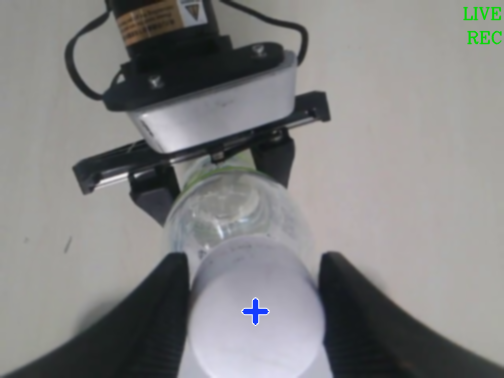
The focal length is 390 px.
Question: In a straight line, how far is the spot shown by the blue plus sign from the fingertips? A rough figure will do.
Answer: 22mm

